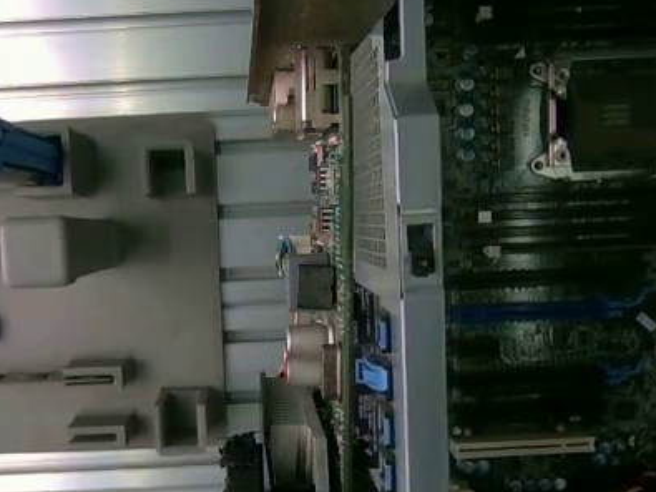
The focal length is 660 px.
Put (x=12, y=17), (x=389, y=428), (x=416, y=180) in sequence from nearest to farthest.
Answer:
1. (x=416, y=180)
2. (x=389, y=428)
3. (x=12, y=17)

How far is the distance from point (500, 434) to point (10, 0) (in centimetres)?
40.2

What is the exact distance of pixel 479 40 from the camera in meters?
0.398

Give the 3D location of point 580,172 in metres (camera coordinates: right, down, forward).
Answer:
(0.150, -0.044, 0.409)

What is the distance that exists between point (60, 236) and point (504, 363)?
0.276 m

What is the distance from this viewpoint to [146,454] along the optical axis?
1.339 feet

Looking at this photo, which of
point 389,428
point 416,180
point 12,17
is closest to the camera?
point 416,180

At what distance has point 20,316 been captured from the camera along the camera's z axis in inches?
15.37

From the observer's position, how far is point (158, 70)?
0.399 metres

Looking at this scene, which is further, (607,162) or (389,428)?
(607,162)

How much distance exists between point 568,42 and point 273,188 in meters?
0.194

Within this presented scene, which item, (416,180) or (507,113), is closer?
(416,180)

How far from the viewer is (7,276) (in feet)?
0.837

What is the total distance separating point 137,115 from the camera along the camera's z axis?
396 millimetres

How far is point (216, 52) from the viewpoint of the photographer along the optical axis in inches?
15.81

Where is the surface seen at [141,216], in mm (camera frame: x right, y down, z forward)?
(-115, -18, 397)

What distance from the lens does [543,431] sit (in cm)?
41.1

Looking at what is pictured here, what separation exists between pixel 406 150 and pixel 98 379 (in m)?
0.238

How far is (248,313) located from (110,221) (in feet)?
0.336

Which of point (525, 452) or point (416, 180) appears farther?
point (525, 452)

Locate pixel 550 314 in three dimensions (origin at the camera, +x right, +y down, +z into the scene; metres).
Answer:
(0.134, 0.042, 0.410)

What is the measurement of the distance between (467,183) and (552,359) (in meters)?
0.121

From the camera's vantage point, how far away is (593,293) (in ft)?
1.353
